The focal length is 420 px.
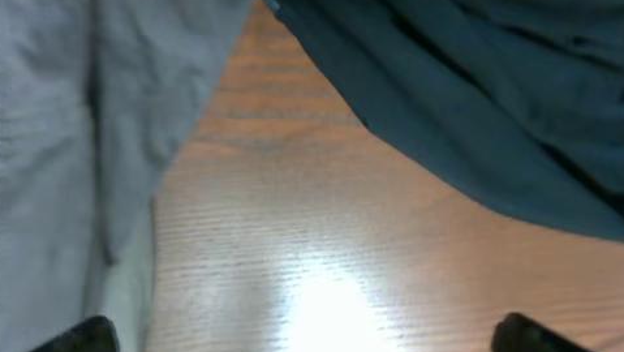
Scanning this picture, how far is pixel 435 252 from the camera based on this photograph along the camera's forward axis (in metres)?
0.30

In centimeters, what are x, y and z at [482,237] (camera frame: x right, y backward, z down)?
(12.2, -30.3, 4.4)

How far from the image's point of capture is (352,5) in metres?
0.25

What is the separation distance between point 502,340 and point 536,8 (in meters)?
0.24

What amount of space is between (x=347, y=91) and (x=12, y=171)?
0.595 feet

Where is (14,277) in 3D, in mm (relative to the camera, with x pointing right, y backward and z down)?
(-133, -184, 45)

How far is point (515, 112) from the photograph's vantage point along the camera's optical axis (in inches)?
10.81

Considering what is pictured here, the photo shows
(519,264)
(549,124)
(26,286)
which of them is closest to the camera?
(26,286)

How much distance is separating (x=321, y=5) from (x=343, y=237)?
0.15 m

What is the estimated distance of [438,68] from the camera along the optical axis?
0.26m

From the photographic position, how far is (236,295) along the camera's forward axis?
0.29m

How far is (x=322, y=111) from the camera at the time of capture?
0.27 meters

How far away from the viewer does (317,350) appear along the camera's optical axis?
0.30 m

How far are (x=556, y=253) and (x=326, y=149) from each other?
192 mm

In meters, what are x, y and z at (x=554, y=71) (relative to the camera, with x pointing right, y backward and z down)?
(0.157, -0.276, -0.068)

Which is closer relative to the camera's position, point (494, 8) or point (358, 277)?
point (494, 8)

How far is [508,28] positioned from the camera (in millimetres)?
266

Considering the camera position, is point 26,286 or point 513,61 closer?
point 26,286

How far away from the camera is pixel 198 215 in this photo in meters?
0.27

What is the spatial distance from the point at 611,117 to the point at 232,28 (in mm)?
254

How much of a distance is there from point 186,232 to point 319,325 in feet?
0.38

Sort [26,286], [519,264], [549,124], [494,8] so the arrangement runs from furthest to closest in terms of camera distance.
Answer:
[519,264], [549,124], [494,8], [26,286]
